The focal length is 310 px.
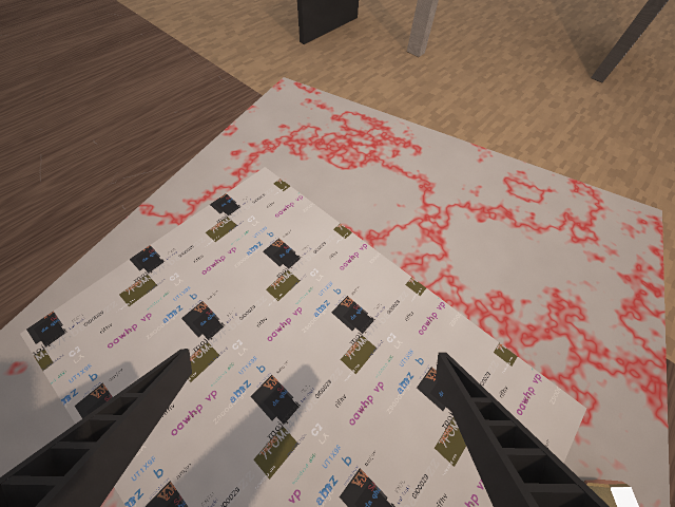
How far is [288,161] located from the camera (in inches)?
11.35

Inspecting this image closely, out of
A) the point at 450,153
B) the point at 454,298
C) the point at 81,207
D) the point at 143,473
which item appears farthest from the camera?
the point at 450,153

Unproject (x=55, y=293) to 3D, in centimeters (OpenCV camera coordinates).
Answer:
(-19.8, 2.8, 21.5)

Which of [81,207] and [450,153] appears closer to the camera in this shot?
[81,207]

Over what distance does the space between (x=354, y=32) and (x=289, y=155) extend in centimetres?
214.5

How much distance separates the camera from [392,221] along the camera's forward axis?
0.257m

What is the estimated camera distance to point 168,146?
0.966ft

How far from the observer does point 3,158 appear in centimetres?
27.9

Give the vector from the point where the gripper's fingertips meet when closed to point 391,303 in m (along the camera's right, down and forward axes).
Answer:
(0.049, -0.011, 0.087)

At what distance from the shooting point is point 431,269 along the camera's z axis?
235 mm

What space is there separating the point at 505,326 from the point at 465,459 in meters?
0.089

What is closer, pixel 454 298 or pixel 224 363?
pixel 224 363

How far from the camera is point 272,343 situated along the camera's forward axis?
0.202 m

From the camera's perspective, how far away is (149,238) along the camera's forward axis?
0.790 ft

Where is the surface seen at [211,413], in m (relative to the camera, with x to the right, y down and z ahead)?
(-0.074, 0.094, 0.181)

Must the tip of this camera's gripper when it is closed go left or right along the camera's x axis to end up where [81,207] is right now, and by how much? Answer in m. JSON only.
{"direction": "left", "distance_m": 0.202}

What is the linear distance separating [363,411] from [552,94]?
84.27 inches

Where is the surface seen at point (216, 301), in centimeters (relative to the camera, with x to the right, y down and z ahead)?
(-8.5, 3.4, 21.6)

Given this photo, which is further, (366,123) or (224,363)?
(366,123)

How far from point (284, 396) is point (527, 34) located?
2727mm

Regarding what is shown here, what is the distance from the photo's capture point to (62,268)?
0.742 ft

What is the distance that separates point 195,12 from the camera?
203.6 centimetres

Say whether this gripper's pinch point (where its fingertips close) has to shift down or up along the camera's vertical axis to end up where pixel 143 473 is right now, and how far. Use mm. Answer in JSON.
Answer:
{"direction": "down", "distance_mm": 72}

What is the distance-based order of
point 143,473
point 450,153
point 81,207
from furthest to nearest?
point 450,153 > point 81,207 > point 143,473

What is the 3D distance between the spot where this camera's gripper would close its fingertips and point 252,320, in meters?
0.091

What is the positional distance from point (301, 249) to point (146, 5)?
276.2 cm

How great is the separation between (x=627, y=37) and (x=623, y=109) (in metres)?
0.350
